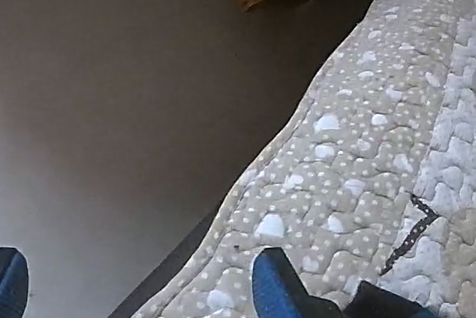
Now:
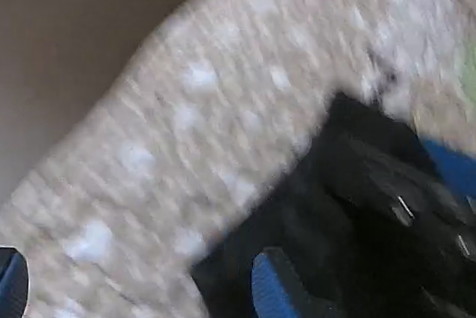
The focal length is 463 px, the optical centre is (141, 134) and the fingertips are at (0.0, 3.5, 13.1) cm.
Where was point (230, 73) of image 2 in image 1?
[293, 219]
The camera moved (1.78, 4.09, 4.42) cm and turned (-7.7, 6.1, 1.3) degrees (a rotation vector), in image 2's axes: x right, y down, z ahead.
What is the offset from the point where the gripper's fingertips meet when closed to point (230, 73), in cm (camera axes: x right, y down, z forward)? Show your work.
Match in image 1: (293, 219)
Lens distortion: too large to triangulate
Estimated depth ≈ 20.8 cm
Right of the camera = (x − centre x) × depth ÷ focal length = (230 − 141) × 20.8 ÷ 463 = 4.0 cm
Down from the camera = (y − centre y) × depth ÷ focal length = (73 − 134) × 20.8 ÷ 463 = -2.7 cm
Offset = (right, down, depth) − fingertips = (4.0, -2.7, 20.8) − (0.0, 3.5, 13.1) = (4.0, -6.2, 7.7) cm
Would the fingertips close on that exact spot? no
